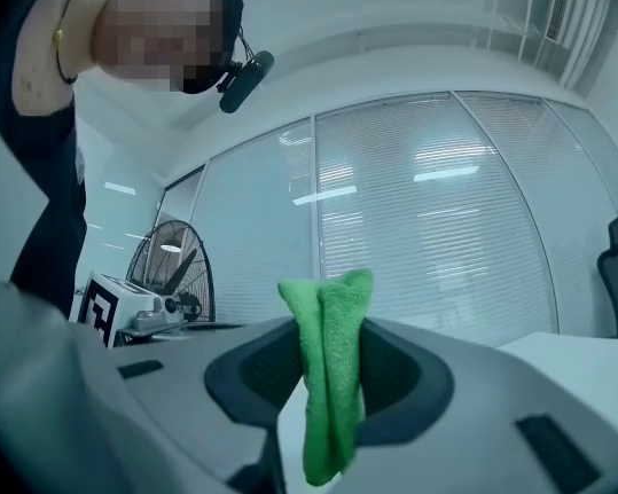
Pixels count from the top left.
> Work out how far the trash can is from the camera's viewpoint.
I can't spot any trash can.
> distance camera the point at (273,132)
46.7 inches
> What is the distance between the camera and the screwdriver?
I can't answer that: there isn't a screwdriver in the photo.
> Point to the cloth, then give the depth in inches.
(328,368), 3.4 inches
